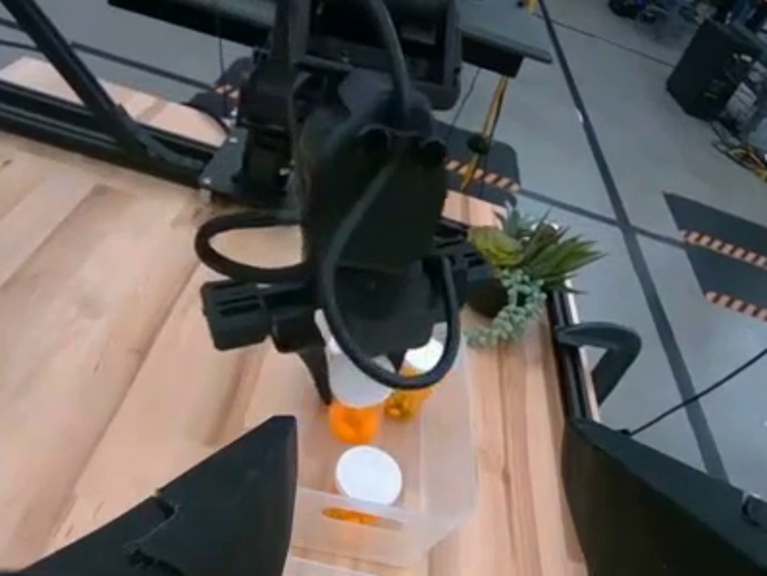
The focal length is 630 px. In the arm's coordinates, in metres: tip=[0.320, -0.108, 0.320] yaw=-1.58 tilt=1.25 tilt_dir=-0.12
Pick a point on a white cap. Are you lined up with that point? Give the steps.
White cap: pixel (369, 471)
Spot straight below the gripper: below the picture
Error right in the picture ≈ 0.063 m
Error up in the picture ≈ 0.191 m
Picture right, in the arm's axes = (cos(yaw), sin(yaw)) = (cos(-1.58), sin(-1.58)) = (-0.009, -1.000)
Picture up, in the arm's axes = (-sin(yaw), cos(yaw)) = (1.000, -0.009)
Move = error right × picture right + error up × picture up = 0.063 × (-0.009, -1.000) + 0.191 × (1.000, -0.009) = (0.190, -0.065) m
New position = tip + move = (0.320, -0.108) + (0.190, -0.065) = (0.510, -0.173) m
Length of the move = √(0.190² + (-0.065)²) = 0.201 m
Lined up (within 0.02 m)? 0.201 ≥ 0.02, so no
